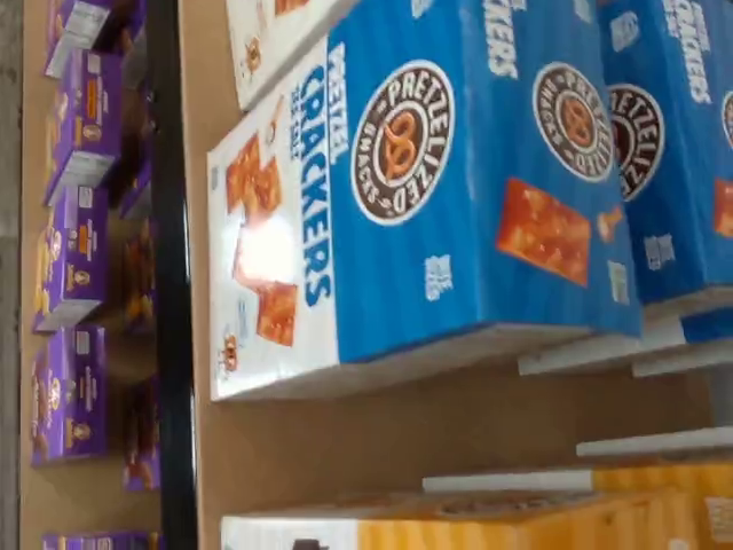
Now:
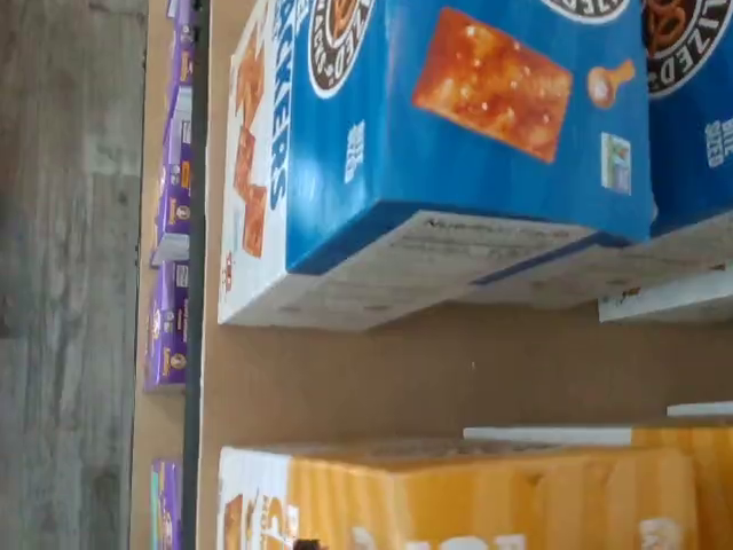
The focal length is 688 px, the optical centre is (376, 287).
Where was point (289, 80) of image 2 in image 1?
[325, 200]
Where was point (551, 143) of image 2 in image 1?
[584, 271]
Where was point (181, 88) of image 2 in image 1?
[75, 152]
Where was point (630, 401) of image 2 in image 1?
[548, 442]
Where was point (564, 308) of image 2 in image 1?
[493, 366]
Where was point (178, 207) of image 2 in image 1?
[76, 273]
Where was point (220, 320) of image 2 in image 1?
[215, 397]
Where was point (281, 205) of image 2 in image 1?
[325, 304]
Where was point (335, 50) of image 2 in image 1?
[390, 189]
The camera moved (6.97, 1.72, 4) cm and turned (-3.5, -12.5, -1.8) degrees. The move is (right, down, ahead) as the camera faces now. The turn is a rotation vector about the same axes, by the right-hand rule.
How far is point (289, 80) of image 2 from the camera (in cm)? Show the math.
Same point in image 1: (325, 200)
Lens distortion: small
With the camera's turn undone = (325, 200) rotated by (3.5, 12.5, 1.8) degrees = (480, 157)
Shift in x = 480 - 289 = 191 px
Pixels from centre = 480 - 376 = 104 px
Depth = (focal length * move right - pixels from centre * move ahead) / shift = (688 * 6.97 - 104 * 4) / 191 = (4795.36 - 416) / 191 = 4379.36 / 191 = 22.9 cm
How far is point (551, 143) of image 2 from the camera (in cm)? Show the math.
Same point in image 1: (584, 271)
Lens distortion: small
With the camera's turn undone = (584, 271) rotated by (3.5, 12.5, 1.8) degrees = (765, 235)
Shift in x = 765 - 551 = 214 px
Pixels from centre = 765 - 376 = 389 px
Depth = (focal length * move right - pixels from centre * move ahead) / shift = (688 * 6.97 - 389 * 4) / 214 = (4795.36 - 1556) / 214 = 3239.36 / 214 = 15.1 cm
